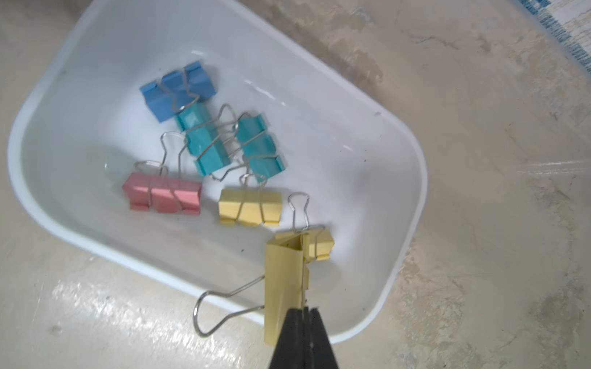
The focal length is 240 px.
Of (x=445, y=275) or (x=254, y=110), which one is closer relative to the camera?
(x=254, y=110)

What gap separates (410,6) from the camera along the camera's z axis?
269 millimetres

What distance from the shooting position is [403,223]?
0.195 metres

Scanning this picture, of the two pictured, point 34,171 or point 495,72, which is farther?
point 495,72

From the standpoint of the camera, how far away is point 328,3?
247 millimetres

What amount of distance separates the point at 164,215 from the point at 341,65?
0.212 m

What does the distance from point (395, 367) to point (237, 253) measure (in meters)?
0.203

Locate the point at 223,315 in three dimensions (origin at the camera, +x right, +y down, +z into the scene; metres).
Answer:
(-0.064, 0.109, 0.220)

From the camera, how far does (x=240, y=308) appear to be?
0.157 metres

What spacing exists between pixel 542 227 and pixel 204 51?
44.2 centimetres

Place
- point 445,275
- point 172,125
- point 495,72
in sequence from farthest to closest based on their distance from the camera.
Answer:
1. point 495,72
2. point 445,275
3. point 172,125

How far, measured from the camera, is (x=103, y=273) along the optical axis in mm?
201

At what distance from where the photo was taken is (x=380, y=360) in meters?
0.252

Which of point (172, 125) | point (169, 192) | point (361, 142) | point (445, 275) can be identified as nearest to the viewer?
point (169, 192)

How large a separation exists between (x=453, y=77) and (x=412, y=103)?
0.217ft

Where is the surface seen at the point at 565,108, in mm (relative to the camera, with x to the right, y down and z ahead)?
(370, -97, 324)

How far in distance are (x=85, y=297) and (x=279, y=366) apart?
21.0cm

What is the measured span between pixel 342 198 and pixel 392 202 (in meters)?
0.048

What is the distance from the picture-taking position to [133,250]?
0.152 m

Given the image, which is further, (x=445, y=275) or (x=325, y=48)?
(x=445, y=275)

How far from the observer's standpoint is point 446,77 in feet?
0.913

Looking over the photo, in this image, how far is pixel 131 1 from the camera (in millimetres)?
154

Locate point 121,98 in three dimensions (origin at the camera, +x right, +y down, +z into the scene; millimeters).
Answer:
(-134, -62, 194)
